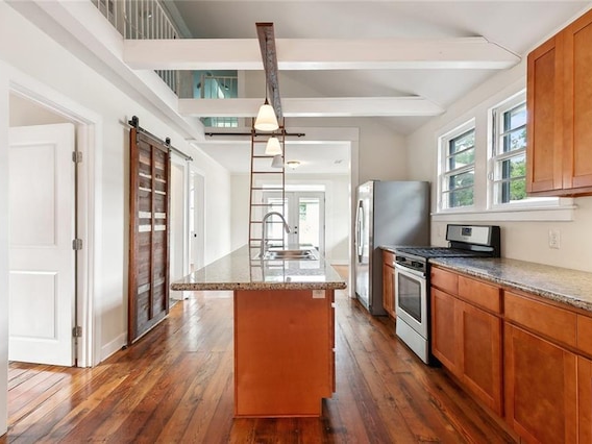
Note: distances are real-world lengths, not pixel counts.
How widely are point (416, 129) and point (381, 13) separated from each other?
212cm

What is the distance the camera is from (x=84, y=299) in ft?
8.63

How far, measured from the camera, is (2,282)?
1.81m

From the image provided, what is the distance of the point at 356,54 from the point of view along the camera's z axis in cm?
261

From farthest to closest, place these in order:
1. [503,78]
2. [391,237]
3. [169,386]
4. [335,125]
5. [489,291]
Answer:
1. [335,125]
2. [391,237]
3. [503,78]
4. [169,386]
5. [489,291]

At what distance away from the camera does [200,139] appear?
4915mm

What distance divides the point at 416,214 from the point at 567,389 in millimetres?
2912

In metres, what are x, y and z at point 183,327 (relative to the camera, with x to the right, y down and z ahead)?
(-1.24, 1.17, 3.66)

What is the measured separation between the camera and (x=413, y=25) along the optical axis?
9.32 ft

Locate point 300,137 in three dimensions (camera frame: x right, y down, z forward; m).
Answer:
(0.07, -1.26, 4.96)

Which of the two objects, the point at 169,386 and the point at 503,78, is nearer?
the point at 169,386

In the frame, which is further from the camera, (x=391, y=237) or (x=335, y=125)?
(x=335, y=125)

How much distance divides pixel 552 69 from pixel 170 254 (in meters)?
4.06

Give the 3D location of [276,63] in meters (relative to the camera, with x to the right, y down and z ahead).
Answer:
(-0.15, -1.20, 2.51)

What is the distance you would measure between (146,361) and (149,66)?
242 cm

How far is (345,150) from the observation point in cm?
590

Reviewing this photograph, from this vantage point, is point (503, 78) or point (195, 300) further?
point (195, 300)

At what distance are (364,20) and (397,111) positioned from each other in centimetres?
118

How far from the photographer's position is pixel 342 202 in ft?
28.6

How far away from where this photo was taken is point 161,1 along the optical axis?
3568 mm

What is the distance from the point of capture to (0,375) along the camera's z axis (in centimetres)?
181

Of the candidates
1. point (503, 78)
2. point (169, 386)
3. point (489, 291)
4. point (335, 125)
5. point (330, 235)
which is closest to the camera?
point (489, 291)

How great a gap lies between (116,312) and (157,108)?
2138mm
